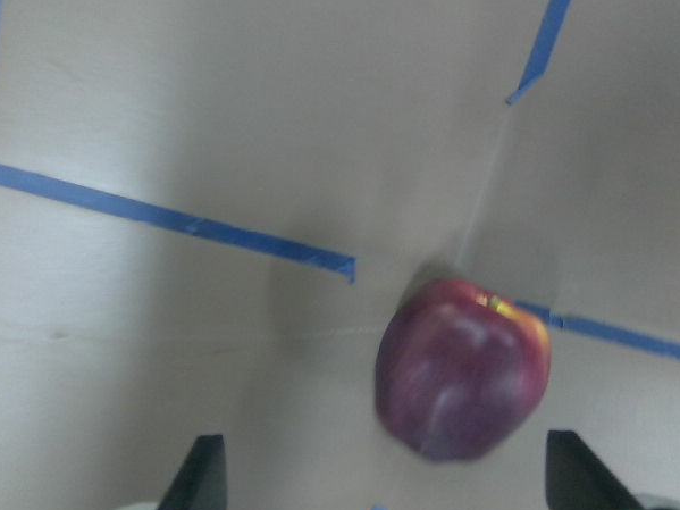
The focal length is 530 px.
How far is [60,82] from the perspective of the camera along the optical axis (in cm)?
23.7

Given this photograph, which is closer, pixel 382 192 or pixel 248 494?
pixel 382 192

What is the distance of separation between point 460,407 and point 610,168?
0.476 feet

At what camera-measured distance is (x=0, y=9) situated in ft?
0.75

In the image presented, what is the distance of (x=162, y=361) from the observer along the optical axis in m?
0.27

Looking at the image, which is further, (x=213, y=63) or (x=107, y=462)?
(x=107, y=462)

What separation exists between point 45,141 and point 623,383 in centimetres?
32.8

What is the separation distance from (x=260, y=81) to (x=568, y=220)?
0.559 ft

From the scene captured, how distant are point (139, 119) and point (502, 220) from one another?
0.18 m

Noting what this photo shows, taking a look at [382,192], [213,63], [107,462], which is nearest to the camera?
[213,63]

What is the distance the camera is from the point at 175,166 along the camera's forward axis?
0.821 feet

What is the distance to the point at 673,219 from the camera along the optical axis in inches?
10.96

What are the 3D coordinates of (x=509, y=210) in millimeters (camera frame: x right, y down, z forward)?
(87, -23, 270)

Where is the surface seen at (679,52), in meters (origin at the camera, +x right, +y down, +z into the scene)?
(0.167, -0.100, 0.258)

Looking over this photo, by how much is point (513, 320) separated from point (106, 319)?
0.646ft

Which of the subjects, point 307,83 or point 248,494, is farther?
point 248,494

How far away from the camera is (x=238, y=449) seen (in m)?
0.29

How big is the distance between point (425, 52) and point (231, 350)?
176 mm

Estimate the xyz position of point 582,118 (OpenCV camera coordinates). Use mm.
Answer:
(121, -68, 262)

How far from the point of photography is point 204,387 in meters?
0.28

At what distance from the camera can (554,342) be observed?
290 mm

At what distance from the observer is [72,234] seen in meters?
0.25

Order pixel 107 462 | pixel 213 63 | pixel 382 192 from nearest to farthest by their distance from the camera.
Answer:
pixel 213 63 < pixel 382 192 < pixel 107 462
